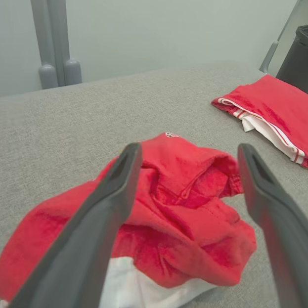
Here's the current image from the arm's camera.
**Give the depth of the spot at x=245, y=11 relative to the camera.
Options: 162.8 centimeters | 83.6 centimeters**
83.6 centimeters

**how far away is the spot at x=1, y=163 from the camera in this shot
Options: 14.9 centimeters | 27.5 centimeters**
27.5 centimeters

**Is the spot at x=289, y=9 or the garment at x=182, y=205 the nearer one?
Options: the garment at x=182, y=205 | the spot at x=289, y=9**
the garment at x=182, y=205

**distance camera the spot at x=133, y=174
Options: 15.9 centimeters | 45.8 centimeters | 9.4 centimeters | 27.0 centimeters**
9.4 centimeters

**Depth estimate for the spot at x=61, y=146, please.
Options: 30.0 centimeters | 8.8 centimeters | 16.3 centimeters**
30.0 centimeters

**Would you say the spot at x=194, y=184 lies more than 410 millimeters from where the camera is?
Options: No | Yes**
No

